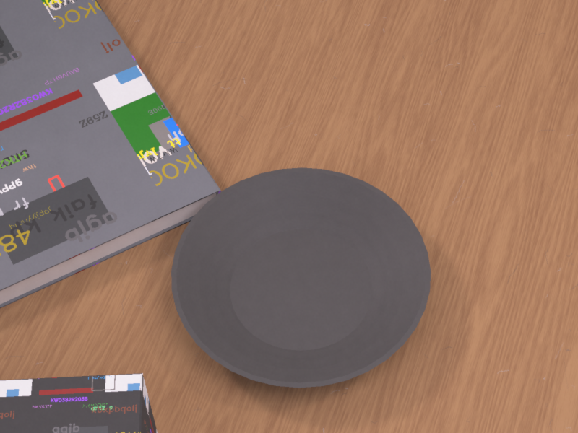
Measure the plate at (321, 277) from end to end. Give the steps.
Real size ≈ 14.7 cm
Endpoints: (171, 277), (430, 277)
Apparent size = 430 - 171 = 259 px
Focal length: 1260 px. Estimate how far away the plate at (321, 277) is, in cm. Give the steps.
Distance = focal length * real size / apparent size = 1260 * 14.7 / 259 = 71.5 cm
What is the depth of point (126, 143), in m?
0.779
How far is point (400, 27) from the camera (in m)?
0.853
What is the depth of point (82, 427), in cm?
60.5
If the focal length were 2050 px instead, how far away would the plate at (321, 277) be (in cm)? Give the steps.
Distance = focal length * real size / apparent size = 2050 * 14.7 / 259 = 116.4 cm
